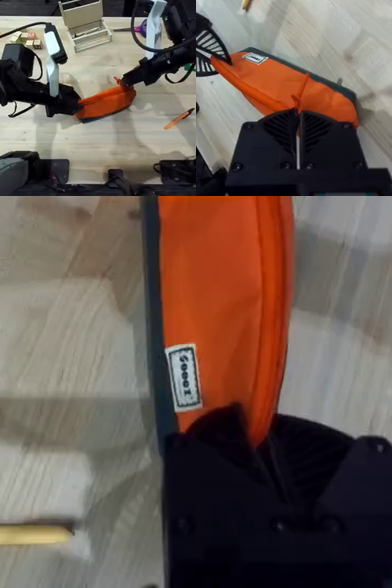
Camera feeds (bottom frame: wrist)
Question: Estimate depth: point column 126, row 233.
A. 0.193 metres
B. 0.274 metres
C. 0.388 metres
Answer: B. 0.274 metres

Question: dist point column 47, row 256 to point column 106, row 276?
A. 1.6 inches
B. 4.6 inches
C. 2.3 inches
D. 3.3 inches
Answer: A. 1.6 inches

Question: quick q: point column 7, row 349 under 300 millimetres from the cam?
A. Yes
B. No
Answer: A. Yes

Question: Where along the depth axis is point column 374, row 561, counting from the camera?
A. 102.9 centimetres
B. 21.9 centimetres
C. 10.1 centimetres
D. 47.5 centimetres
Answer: C. 10.1 centimetres

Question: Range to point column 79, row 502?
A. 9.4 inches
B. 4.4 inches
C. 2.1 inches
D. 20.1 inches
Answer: A. 9.4 inches

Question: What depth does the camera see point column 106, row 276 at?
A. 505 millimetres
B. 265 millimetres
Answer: B. 265 millimetres

